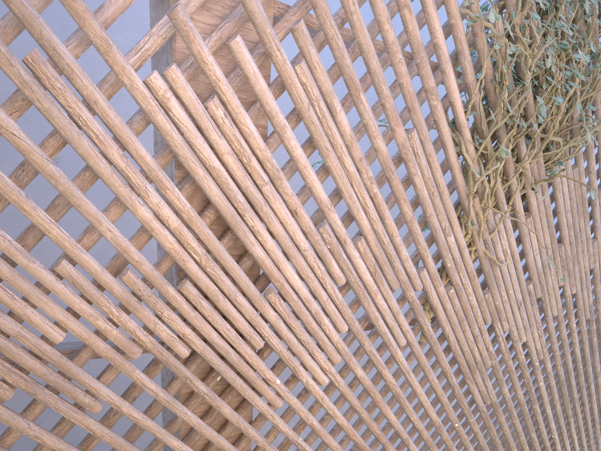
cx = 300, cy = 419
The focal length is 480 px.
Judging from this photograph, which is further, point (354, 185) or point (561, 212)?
point (561, 212)

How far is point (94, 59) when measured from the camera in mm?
2103

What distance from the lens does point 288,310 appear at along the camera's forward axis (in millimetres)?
1353

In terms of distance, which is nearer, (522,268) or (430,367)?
(430,367)

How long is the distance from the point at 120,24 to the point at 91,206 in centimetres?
176

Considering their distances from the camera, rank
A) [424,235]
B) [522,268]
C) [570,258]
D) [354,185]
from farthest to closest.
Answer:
[424,235] > [570,258] > [522,268] > [354,185]

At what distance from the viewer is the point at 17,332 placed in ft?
3.17

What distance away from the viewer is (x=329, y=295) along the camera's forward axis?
4.71 feet

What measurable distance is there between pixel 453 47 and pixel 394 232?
2.34 metres

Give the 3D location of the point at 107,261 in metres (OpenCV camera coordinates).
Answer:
(-0.98, -0.80, 2.44)

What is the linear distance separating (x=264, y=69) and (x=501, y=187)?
0.96 m

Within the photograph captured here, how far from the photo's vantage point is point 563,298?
241 cm

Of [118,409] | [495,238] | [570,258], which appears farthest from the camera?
[570,258]

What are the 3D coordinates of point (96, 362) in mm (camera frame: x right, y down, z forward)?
(-1104, -312, 2613)

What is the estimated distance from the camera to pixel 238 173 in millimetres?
1119

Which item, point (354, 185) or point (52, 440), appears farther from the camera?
point (354, 185)

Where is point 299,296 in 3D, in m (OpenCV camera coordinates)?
(0.00, -0.35, 1.37)

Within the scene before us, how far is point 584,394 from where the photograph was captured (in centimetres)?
290

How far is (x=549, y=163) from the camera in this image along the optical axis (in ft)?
5.93

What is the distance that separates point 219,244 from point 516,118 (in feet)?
3.89

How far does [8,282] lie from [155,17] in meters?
0.68

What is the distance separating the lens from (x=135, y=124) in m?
1.01

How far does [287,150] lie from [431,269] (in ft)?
2.24
